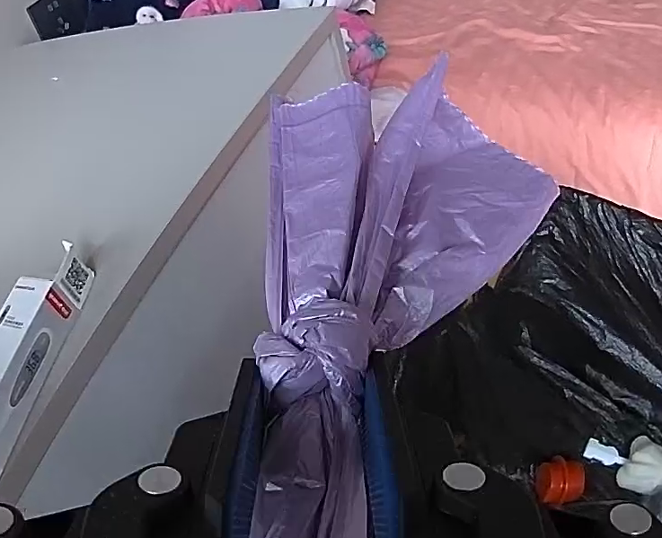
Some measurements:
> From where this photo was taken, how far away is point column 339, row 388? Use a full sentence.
The camera sees point column 339, row 388 at a depth of 11.2 centimeters.
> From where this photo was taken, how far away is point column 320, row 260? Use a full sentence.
The camera sees point column 320, row 260 at a depth of 13.5 centimeters.
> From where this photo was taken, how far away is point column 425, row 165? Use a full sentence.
The camera sees point column 425, row 165 at a depth of 14.6 centimeters.
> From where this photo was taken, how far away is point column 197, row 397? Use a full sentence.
The camera sees point column 197, row 397 at a depth of 36.5 centimeters.
